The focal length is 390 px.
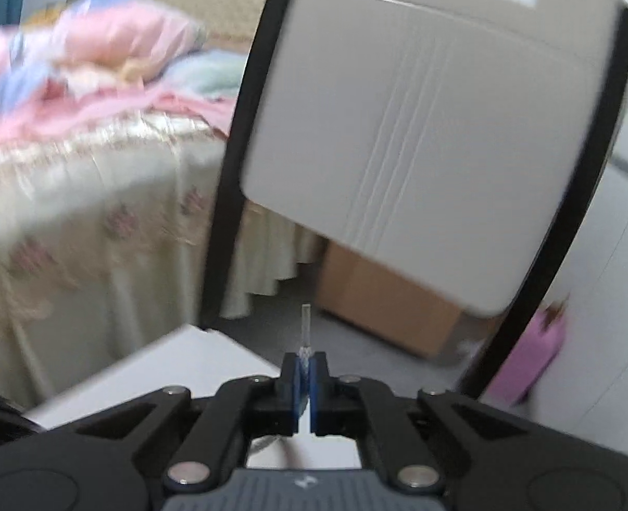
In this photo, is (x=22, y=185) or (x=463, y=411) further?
(x=22, y=185)

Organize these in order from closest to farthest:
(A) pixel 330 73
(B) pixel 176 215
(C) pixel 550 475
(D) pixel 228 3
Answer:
(C) pixel 550 475 < (A) pixel 330 73 < (B) pixel 176 215 < (D) pixel 228 3

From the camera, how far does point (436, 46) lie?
0.930 ft

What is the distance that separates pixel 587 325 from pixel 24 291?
1136 mm

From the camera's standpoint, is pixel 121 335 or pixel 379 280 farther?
pixel 379 280

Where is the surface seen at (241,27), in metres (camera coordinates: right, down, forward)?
(-0.251, -0.812, 1.199)

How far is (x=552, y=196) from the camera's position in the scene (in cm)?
27.2

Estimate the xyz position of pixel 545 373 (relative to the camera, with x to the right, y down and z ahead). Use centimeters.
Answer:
(67.0, 33.1, 93.8)

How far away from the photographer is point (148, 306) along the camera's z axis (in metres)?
0.608

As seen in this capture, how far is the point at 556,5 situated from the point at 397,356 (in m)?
1.013

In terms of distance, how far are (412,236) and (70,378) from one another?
0.509 meters

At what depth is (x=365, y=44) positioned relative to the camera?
0.310 meters

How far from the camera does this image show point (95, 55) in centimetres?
78.8

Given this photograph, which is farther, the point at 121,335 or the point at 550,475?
the point at 121,335

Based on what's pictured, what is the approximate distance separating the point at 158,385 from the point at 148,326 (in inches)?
10.26

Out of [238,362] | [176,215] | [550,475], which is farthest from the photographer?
[176,215]

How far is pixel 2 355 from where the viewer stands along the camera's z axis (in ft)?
1.155

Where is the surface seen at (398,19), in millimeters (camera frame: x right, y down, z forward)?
(75, -207, 291)

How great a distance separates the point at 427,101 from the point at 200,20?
132.5 centimetres

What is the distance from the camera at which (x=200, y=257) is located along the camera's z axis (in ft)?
2.237

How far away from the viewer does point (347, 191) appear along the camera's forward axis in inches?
14.03

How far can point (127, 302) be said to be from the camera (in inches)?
21.16

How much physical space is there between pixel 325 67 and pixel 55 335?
46.8 cm
